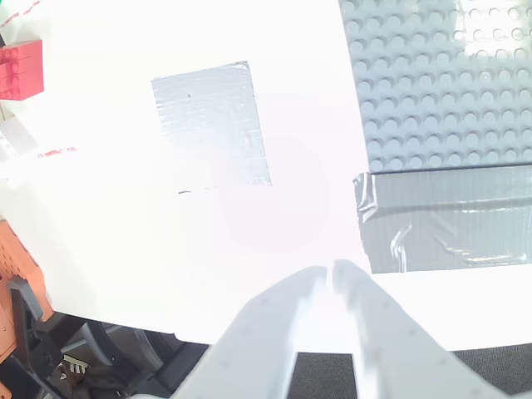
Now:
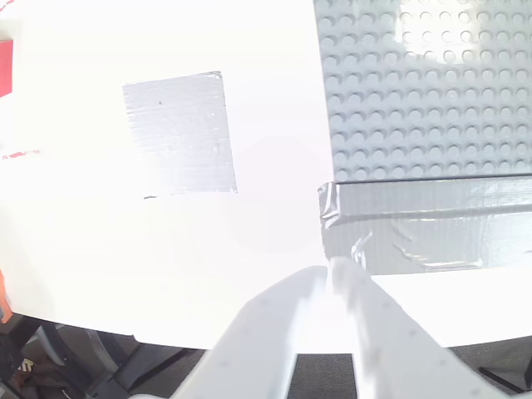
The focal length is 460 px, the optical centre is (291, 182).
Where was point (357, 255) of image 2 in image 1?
[397, 250]
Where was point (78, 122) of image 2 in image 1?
[110, 118]
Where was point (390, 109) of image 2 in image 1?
[422, 93]
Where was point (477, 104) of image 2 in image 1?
[513, 85]
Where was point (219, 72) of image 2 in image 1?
[245, 62]
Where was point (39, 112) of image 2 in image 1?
[71, 110]
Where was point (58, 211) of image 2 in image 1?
[95, 208]
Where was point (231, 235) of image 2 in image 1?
[267, 230]
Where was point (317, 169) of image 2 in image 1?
[352, 160]
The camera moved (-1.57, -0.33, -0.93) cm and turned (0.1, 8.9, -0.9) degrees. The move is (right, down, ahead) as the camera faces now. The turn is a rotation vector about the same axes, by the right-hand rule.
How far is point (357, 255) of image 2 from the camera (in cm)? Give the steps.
Match in image 1: (397, 250)
Lens distortion: small
Corrected for the turn = (397, 250) rotated by (-0.1, -8.9, 0.9) degrees = (323, 250)
Shift in x = 323 − 357 = -34 px
Pixels from centre = 323 − 291 = 32 px
Depth = (focal length × move right − pixels from centre × move ahead) ÷ shift = (460 × (-1.57) − 32 × (-0.93)) ÷ (-34) = (-722.2 − (-29.76)) ÷ (-34) = -692.44 ÷ (-34) = 20.4 cm
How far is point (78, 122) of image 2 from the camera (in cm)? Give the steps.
Match in image 1: (110, 118)
Lens distortion: too large to triangulate
Depth ≈ 21.1 cm
